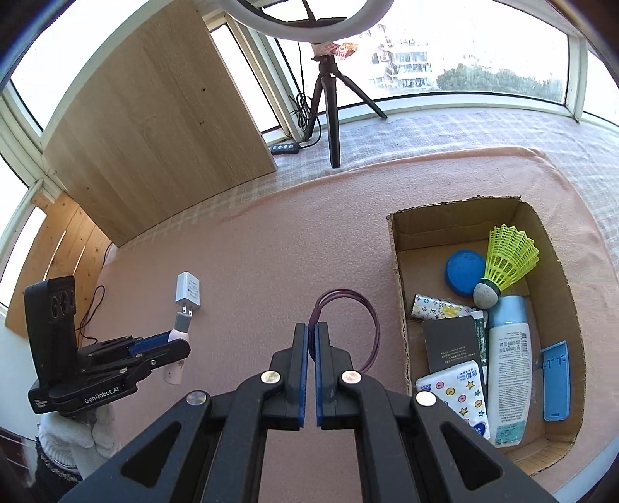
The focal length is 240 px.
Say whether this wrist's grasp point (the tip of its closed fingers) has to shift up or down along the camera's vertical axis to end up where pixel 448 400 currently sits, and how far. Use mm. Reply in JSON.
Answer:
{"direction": "down", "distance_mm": 65}

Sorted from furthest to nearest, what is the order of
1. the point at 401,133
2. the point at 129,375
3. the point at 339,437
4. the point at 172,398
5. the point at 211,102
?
the point at 401,133 > the point at 211,102 > the point at 172,398 > the point at 339,437 > the point at 129,375

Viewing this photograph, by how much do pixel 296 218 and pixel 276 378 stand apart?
285 millimetres

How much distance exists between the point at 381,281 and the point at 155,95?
476 millimetres

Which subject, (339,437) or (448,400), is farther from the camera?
(339,437)

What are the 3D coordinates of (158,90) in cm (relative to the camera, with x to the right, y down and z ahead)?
(-26.5, -31.1, 26.3)

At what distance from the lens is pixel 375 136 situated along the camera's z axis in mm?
391

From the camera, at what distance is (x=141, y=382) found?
0.293 m

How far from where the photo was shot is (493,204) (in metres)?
0.188

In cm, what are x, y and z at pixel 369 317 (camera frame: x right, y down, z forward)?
(6.1, 5.0, 24.0)

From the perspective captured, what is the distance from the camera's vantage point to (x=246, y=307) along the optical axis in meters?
0.295

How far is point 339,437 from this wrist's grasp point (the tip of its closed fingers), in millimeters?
143

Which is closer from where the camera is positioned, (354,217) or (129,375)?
(129,375)

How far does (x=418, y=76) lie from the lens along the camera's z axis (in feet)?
1.181

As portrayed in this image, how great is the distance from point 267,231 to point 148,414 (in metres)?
0.354

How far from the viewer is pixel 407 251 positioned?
25.4 cm

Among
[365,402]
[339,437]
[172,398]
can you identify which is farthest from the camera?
[172,398]

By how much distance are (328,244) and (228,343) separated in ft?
0.587

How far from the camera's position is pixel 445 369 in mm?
163

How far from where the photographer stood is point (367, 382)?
0.076 m

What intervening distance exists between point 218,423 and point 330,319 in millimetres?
198

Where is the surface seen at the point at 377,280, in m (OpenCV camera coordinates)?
(0.074, 0.013, 0.256)

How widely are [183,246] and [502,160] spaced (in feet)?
1.958

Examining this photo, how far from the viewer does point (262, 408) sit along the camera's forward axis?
0.065 m

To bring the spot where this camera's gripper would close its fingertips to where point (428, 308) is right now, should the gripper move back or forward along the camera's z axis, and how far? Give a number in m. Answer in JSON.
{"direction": "forward", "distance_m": 0.075}

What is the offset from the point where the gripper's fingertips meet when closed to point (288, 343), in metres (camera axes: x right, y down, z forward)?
(-0.026, 0.046, 0.126)

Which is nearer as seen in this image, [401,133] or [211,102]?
[211,102]
